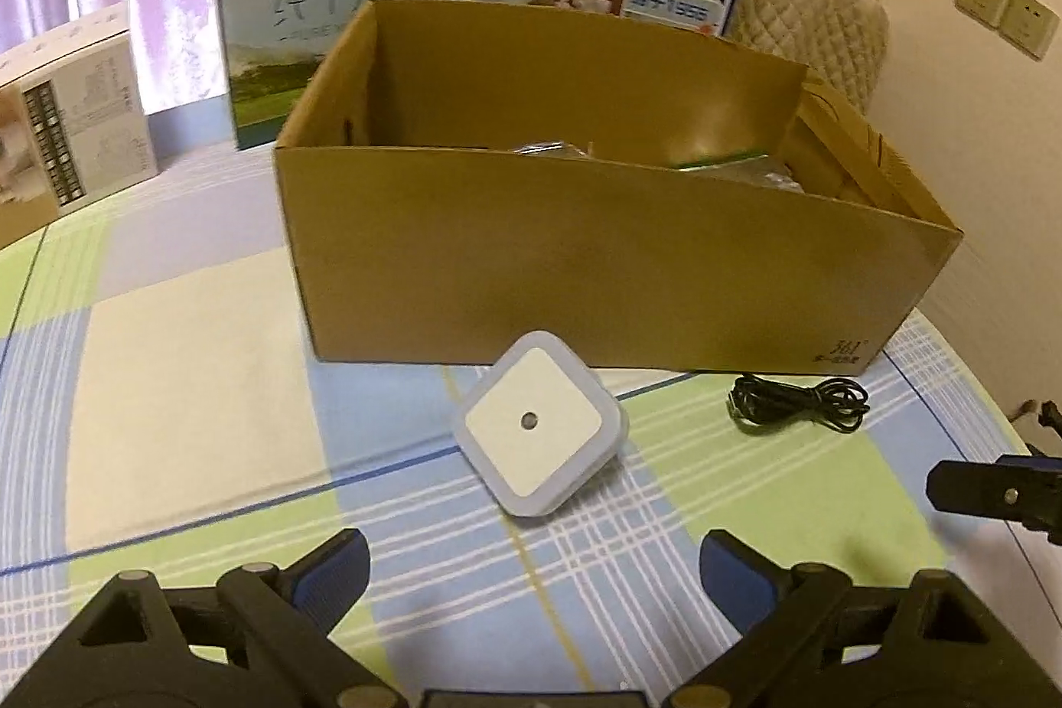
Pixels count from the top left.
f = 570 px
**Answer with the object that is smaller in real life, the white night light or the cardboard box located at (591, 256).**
The white night light

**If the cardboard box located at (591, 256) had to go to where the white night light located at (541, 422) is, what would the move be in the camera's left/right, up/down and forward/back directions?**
21 mm left, 71 mm down, 1 mm forward

